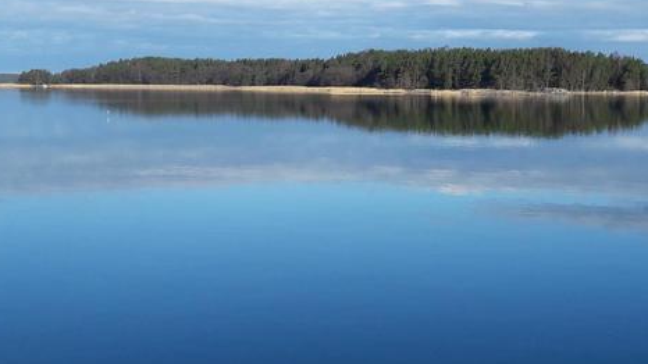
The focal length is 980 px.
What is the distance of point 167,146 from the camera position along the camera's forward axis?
31.0 meters

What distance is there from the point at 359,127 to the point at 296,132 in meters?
4.47

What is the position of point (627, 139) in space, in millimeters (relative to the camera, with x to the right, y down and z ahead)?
(10924, -1516, 34662)

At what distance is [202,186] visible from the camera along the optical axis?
65.8 feet

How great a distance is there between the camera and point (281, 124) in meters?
44.3

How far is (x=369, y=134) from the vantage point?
121 feet

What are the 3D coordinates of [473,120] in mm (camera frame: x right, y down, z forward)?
(7539, -3113, 48969)

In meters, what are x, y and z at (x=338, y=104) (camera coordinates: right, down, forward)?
(1.13, -5.78, 73.32)

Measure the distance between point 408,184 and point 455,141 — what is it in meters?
13.3

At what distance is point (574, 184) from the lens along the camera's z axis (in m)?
20.5

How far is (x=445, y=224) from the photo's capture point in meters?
15.3

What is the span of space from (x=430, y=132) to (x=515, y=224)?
23.2 meters

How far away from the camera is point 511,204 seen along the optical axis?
1739 cm

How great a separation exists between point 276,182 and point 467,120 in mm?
29371

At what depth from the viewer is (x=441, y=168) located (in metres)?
23.7

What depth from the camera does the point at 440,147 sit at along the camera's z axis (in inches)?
1196
